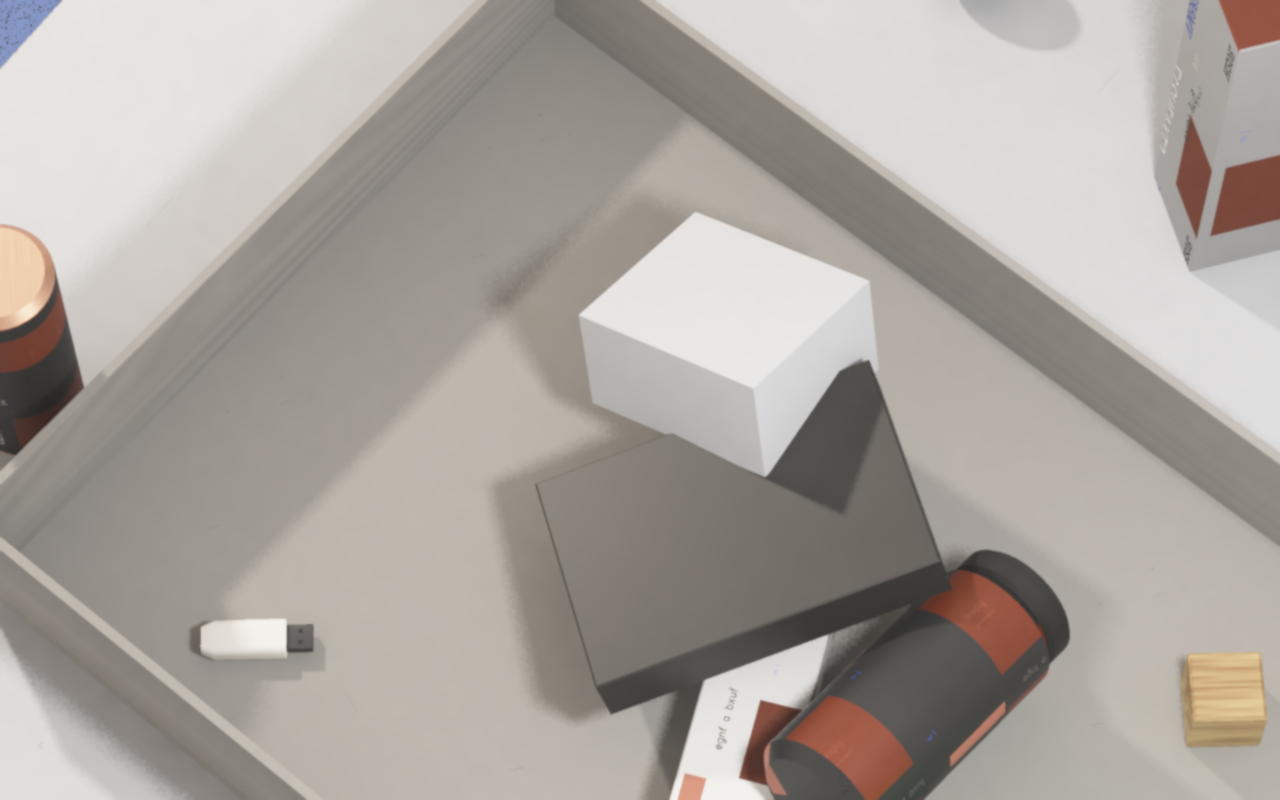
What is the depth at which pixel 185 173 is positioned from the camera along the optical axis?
85.67 inches

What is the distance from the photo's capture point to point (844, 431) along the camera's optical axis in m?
2.019

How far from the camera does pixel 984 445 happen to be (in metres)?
2.108

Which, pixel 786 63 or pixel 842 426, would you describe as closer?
pixel 842 426

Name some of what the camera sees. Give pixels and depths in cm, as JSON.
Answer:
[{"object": "box", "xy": [725, 340], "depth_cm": 200.9}]

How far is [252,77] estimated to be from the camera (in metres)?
2.199

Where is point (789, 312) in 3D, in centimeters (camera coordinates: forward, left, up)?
(201.9, -6.6, 3.9)

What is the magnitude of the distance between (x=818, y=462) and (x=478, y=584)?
173 mm

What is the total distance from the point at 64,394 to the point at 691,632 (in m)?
0.313

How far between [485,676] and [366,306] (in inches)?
7.74

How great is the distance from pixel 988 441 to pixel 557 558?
0.723ft

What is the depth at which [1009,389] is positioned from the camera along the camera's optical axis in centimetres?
212.1

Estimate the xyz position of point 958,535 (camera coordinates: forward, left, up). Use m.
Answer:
(2.088, -0.145, -0.062)

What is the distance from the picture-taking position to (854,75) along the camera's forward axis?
2.200m

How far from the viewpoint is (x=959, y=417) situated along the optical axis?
2114 millimetres

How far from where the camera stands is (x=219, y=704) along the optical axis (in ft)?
6.729

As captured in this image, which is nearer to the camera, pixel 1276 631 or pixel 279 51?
pixel 1276 631
